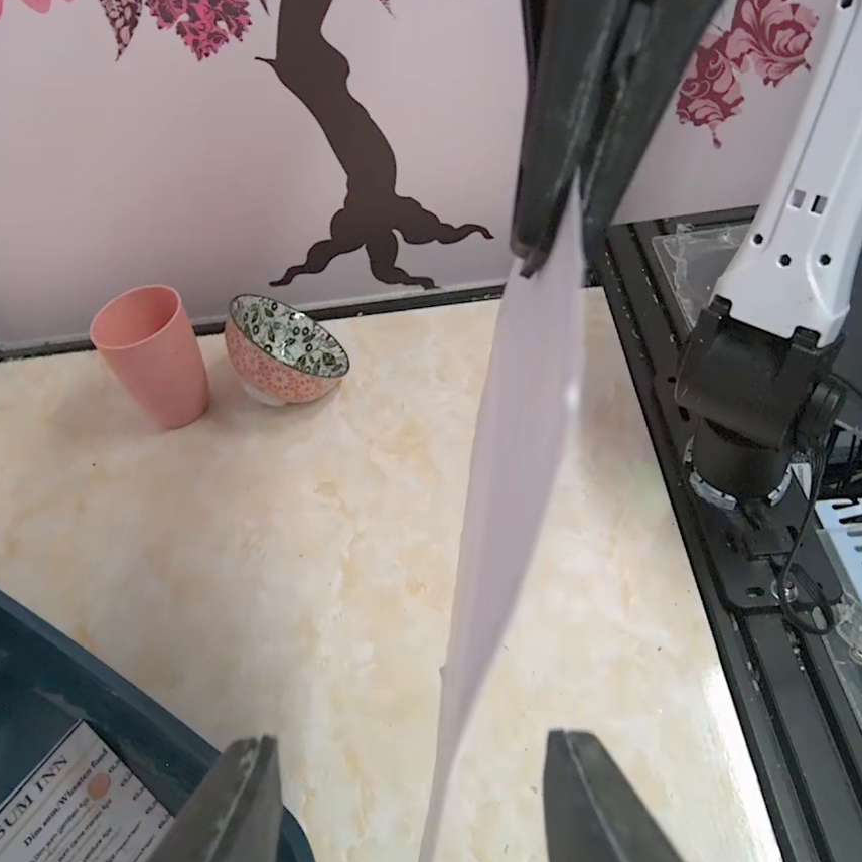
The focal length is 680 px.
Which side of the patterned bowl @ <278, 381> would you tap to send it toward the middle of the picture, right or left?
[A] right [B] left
B

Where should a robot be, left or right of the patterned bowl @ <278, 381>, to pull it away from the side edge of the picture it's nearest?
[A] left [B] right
B

